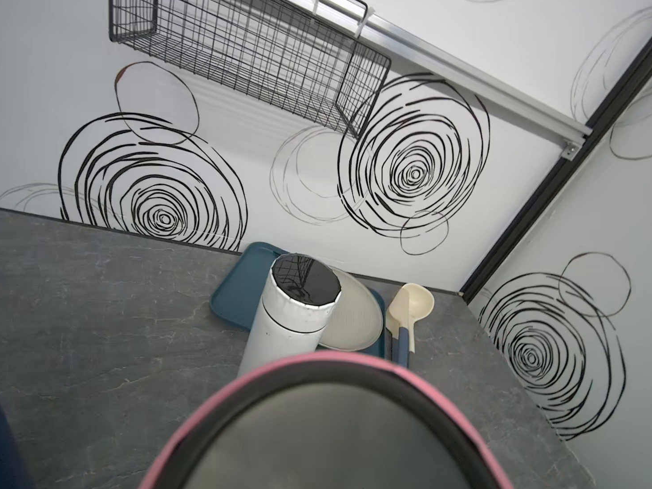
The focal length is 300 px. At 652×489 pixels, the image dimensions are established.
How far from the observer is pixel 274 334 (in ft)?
0.813

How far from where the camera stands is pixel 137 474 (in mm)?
289

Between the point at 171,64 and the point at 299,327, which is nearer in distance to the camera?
the point at 299,327

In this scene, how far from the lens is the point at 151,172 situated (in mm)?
538

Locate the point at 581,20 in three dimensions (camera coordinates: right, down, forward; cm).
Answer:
(42.7, -34.9, 50.6)

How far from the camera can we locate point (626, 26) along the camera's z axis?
20.59 inches

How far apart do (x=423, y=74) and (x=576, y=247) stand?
0.456m

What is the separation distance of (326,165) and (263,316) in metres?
0.392

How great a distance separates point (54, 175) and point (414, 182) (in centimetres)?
65.6

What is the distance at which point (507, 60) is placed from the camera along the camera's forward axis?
52.2cm

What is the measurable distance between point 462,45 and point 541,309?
531 millimetres

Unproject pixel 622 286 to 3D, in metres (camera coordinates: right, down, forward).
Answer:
(0.532, 0.071, 0.529)

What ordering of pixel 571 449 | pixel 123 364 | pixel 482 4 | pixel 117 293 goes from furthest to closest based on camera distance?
pixel 571 449 → pixel 482 4 → pixel 117 293 → pixel 123 364

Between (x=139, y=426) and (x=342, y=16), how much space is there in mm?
544

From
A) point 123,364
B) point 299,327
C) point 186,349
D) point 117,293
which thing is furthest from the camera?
point 117,293

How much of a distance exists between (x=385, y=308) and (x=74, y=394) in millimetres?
495

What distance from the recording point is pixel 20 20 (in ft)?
1.340

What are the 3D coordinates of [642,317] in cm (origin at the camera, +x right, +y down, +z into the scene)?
(53.4, 11.6, 49.6)

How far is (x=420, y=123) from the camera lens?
566 mm

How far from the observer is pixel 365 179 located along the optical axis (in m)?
0.614

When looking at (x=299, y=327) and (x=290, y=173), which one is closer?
(x=299, y=327)

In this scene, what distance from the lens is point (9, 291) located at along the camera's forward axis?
0.386 metres

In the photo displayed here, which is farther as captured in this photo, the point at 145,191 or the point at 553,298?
the point at 553,298
